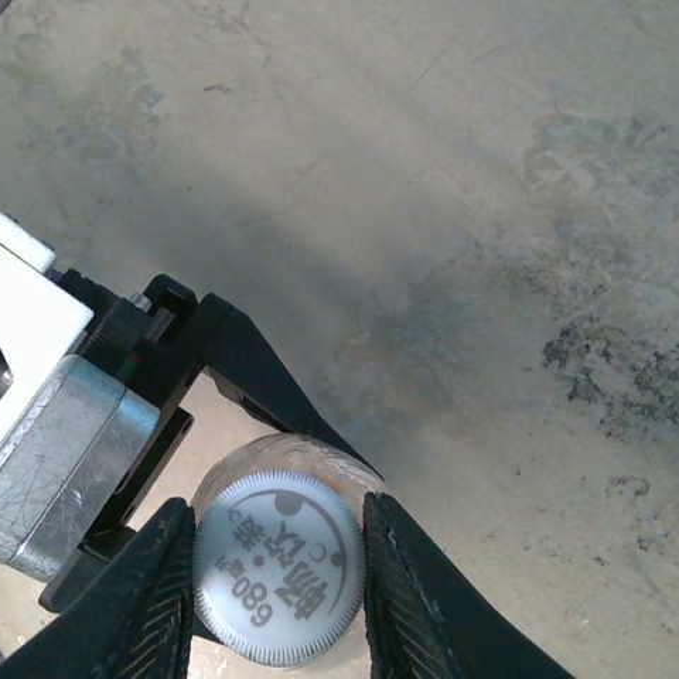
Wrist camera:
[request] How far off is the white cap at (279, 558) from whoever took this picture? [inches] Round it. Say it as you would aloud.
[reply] Four inches
